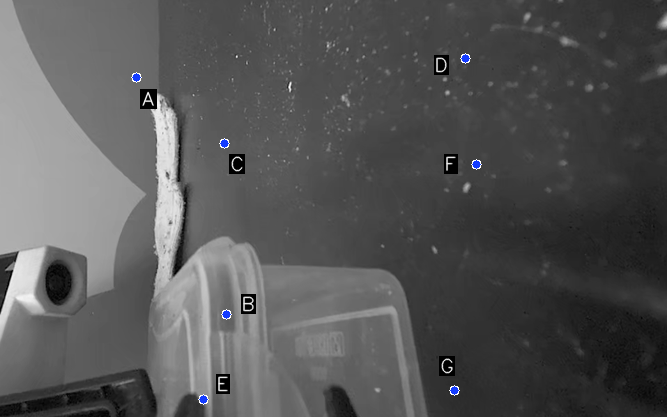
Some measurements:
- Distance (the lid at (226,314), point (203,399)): 15 mm
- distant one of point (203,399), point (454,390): point (454,390)
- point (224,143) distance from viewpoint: 289 mm
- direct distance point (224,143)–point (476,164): 209 mm
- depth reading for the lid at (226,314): 97 mm
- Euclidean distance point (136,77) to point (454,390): 588 mm
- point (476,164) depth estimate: 108 mm
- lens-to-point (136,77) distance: 585 mm
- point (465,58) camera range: 108 mm
